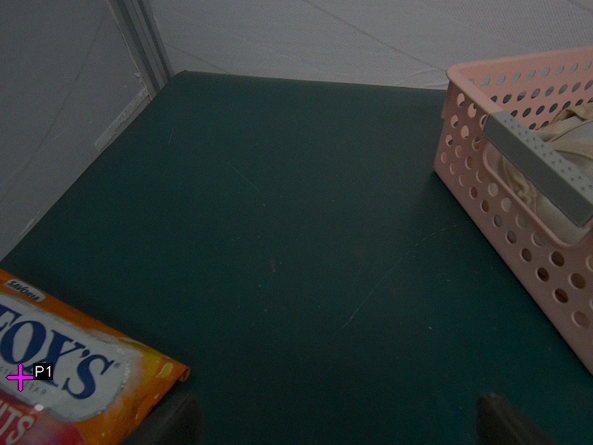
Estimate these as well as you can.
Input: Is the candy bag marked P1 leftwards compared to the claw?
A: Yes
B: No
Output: A
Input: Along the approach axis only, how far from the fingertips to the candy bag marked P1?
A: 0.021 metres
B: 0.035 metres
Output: B
